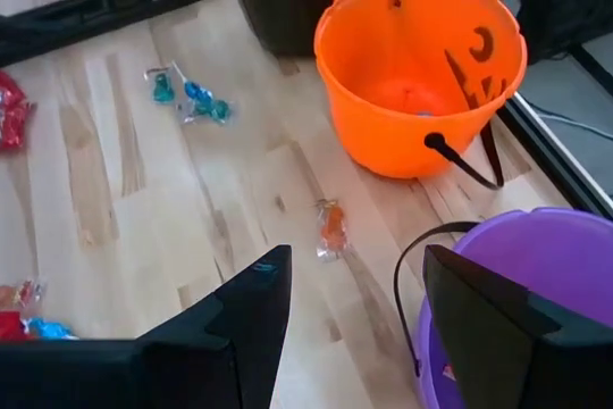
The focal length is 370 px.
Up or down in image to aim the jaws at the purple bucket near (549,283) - down
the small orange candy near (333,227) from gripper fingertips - 10.9 inches
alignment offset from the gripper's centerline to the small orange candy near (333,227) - left 0.4 inches; down 4.1 inches
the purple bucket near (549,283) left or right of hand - right
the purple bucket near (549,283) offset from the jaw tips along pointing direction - 6.4 inches
